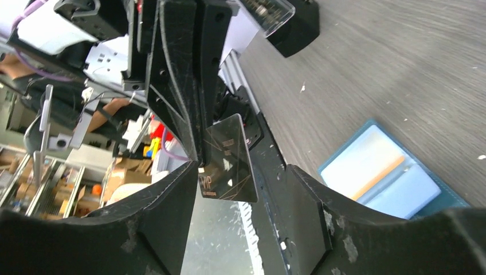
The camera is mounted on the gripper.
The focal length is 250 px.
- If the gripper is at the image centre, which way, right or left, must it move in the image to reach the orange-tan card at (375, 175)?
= right
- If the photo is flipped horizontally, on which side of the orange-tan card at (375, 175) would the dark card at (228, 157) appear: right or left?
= right
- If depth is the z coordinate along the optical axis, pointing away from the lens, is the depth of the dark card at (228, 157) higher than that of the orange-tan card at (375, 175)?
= no
